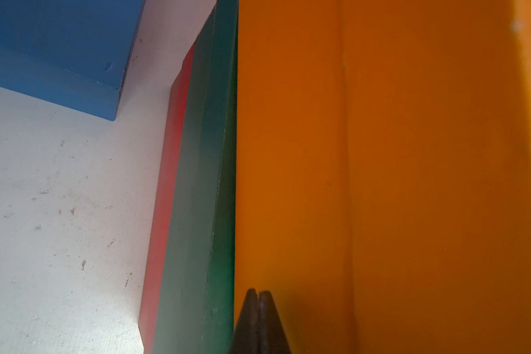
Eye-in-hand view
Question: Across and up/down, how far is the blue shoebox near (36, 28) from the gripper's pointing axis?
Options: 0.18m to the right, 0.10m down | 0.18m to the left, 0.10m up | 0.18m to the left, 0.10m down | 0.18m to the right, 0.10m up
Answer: 0.18m to the left, 0.10m up

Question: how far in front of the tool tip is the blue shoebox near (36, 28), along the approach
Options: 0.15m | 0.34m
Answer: 0.15m

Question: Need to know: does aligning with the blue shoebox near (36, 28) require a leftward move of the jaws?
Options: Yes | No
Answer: Yes

